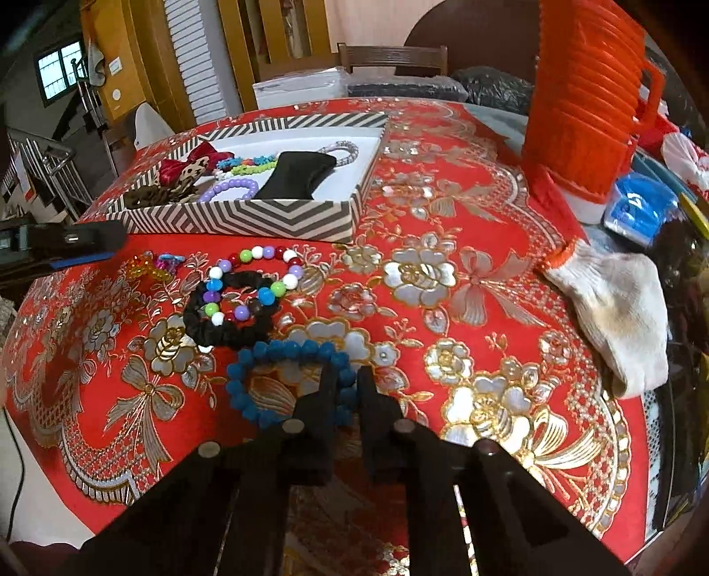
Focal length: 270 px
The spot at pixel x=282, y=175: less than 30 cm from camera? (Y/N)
Y
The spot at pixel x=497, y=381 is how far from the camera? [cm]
12.3 cm
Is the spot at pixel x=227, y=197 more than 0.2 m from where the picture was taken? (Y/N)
Y
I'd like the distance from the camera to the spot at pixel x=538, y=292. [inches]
6.0 in
